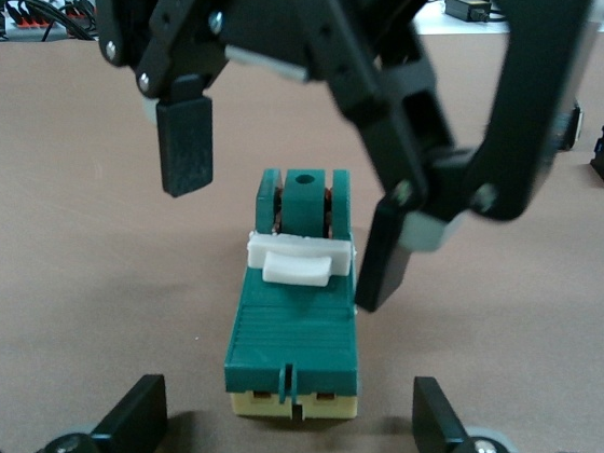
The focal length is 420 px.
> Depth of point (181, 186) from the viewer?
0.175m
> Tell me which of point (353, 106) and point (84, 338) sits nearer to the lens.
point (353, 106)
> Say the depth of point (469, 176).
0.105m
